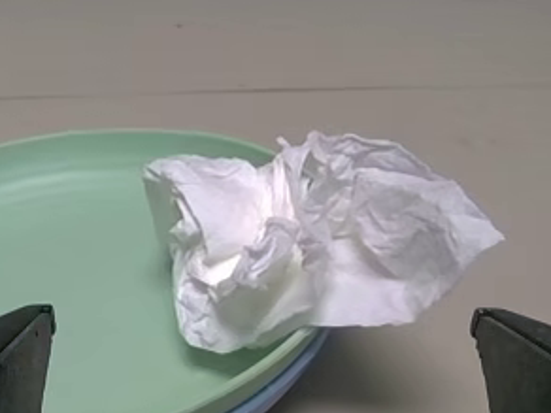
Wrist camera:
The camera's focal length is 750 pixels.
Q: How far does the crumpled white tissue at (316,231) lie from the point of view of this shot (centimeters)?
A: The camera is 17.1 centimeters from the crumpled white tissue at (316,231).
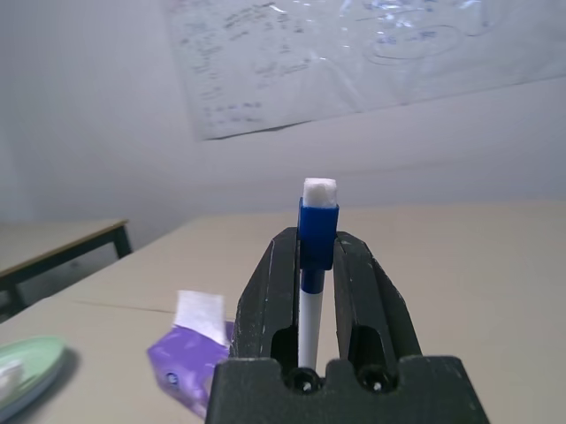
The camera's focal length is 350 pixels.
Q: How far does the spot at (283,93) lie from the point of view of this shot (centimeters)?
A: The camera is 135.3 centimeters from the spot at (283,93).
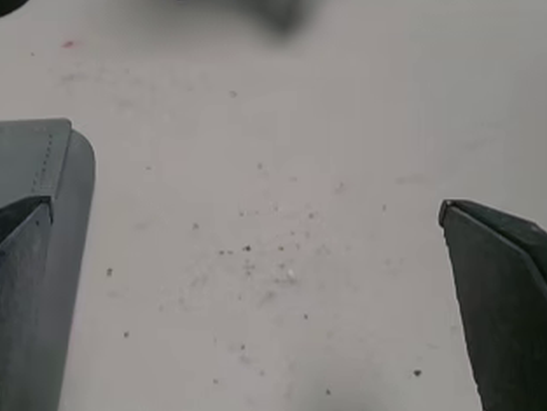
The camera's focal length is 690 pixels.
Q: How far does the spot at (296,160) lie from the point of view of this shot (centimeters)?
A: The camera is 25.5 centimeters from the spot at (296,160).
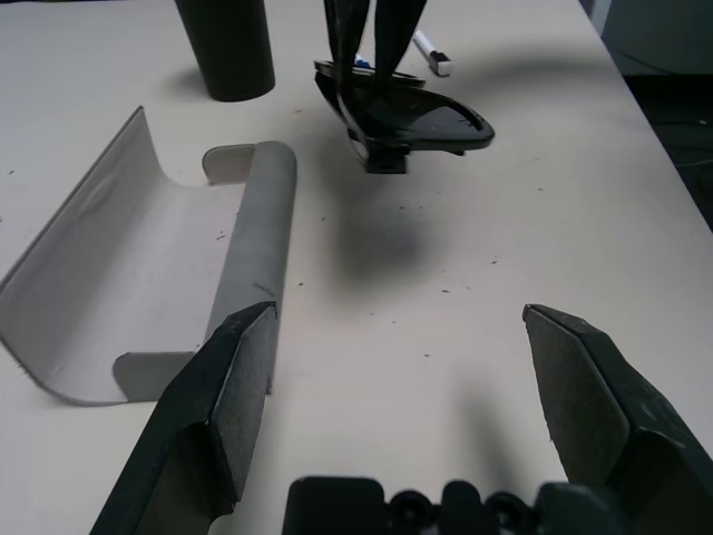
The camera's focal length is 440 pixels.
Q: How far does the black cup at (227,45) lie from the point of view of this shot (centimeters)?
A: The camera is 34.5 centimeters from the black cup at (227,45).
